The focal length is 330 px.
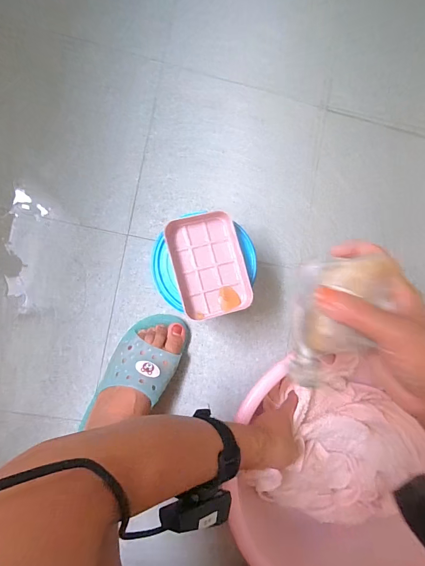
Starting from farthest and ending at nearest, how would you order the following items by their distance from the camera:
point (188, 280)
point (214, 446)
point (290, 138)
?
point (290, 138) → point (188, 280) → point (214, 446)

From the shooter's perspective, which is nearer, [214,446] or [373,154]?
[214,446]

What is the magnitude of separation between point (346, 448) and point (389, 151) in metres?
0.521

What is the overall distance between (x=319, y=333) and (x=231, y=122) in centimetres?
44.2

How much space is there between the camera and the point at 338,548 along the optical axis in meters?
0.539

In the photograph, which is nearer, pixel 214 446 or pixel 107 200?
pixel 214 446

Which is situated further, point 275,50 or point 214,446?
point 275,50

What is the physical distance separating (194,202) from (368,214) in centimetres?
31.4

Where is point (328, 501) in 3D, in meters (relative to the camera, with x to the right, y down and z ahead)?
(0.182, 0.345, 0.527)

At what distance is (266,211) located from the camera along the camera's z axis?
1.880 ft

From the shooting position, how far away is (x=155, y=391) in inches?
18.71

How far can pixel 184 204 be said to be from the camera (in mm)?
555

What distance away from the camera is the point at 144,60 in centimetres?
55.5

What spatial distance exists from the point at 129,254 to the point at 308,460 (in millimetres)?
415

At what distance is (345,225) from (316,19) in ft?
1.248

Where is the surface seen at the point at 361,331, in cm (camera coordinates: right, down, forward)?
(10.7, 3.5, 24.2)

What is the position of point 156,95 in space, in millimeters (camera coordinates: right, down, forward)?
(-93, -309, 553)

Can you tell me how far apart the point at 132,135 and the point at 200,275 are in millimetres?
287

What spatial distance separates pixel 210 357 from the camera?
21.68 inches

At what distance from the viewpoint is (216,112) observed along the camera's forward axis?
565 millimetres

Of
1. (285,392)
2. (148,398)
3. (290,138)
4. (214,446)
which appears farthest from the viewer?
(290,138)

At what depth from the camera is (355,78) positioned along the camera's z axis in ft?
2.016

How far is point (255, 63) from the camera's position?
0.576 m
